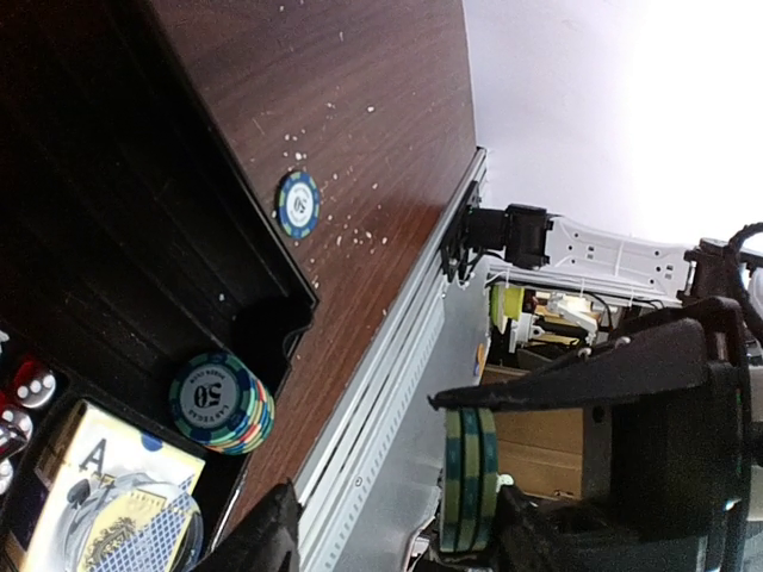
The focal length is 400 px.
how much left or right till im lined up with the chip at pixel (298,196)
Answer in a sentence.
The side offset from the fingertips to the chip at pixel (298,196) works out to 5.9 cm left.
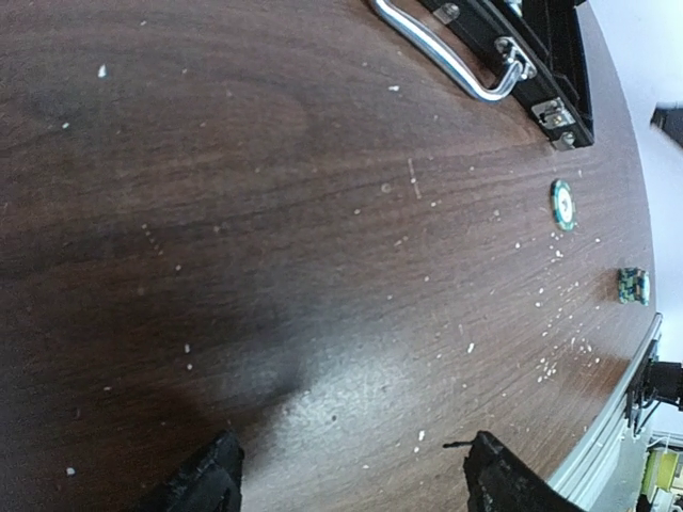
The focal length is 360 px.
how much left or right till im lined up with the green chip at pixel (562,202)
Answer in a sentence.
The side offset from the fingertips to the green chip at pixel (562,202) works out to 16.0 cm right.
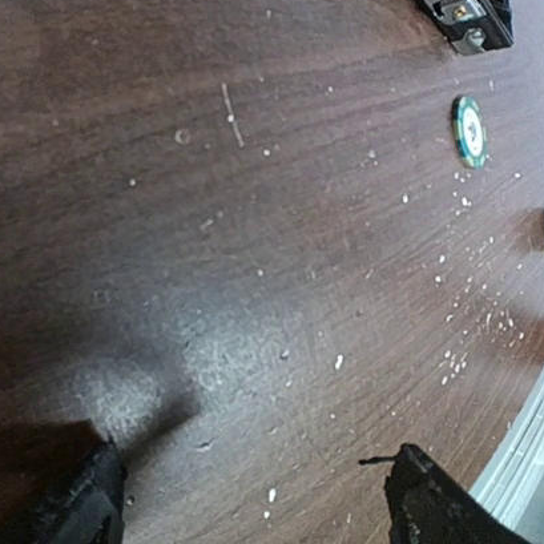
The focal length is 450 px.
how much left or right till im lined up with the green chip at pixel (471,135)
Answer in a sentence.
The side offset from the fingertips to the green chip at pixel (471,135) works out to 11.7 cm right.
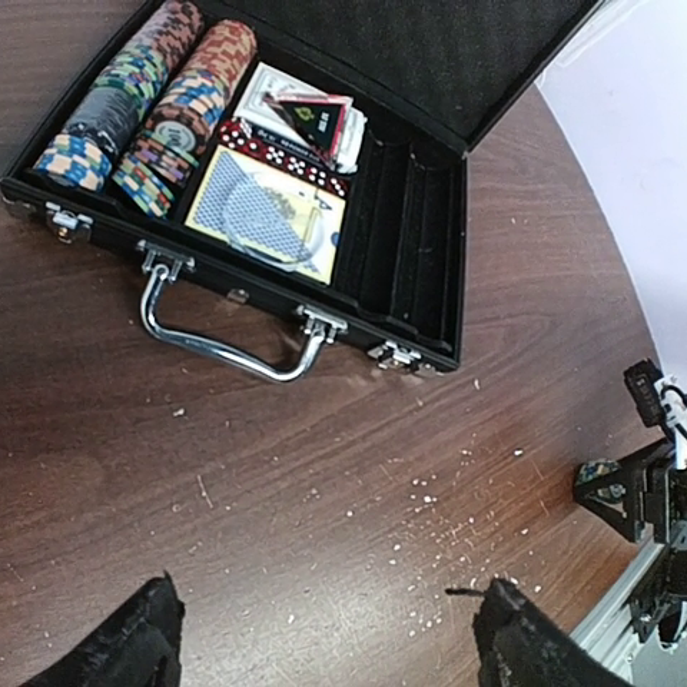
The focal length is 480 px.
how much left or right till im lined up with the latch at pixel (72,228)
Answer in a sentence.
The side offset from the fingertips to the latch at pixel (72,228) works out to 13.0 cm left.
